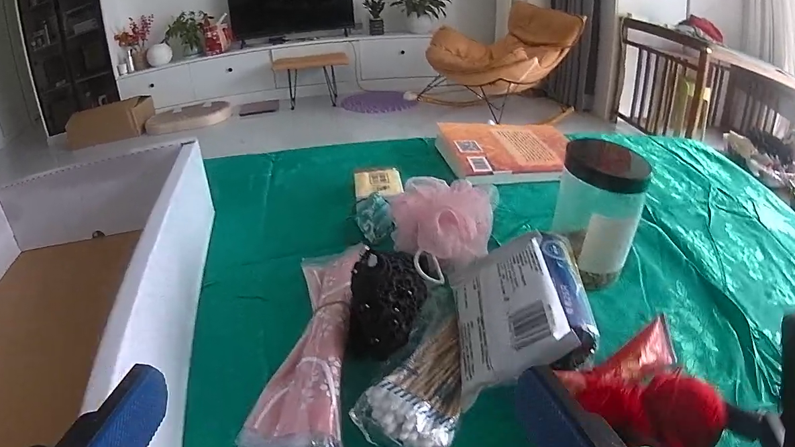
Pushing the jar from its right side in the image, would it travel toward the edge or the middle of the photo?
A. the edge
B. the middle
B
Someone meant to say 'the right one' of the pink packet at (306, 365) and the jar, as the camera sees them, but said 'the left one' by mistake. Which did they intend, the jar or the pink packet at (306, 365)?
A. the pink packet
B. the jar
B
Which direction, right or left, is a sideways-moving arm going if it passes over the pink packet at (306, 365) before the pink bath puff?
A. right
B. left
A
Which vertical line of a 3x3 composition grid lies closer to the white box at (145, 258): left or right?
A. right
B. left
B
